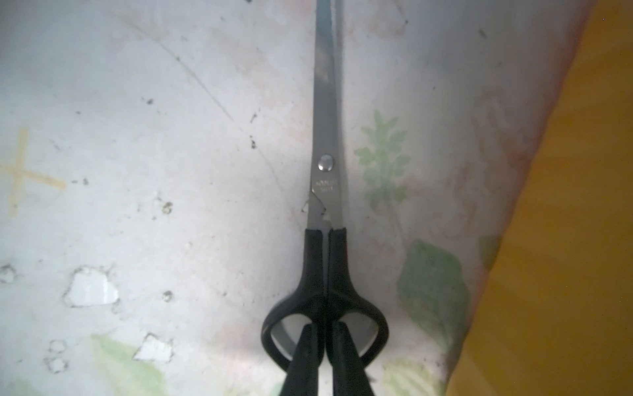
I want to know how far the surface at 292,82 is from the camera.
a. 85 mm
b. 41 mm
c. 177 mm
a. 85 mm
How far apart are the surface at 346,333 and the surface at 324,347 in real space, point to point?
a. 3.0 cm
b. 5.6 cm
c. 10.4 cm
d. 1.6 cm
d. 1.6 cm
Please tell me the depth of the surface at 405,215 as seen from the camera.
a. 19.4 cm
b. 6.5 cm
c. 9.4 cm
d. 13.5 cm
c. 9.4 cm
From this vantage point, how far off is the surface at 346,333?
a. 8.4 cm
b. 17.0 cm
a. 8.4 cm
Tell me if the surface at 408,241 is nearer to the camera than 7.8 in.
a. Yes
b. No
a. Yes
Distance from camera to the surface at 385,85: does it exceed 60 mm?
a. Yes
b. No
a. Yes
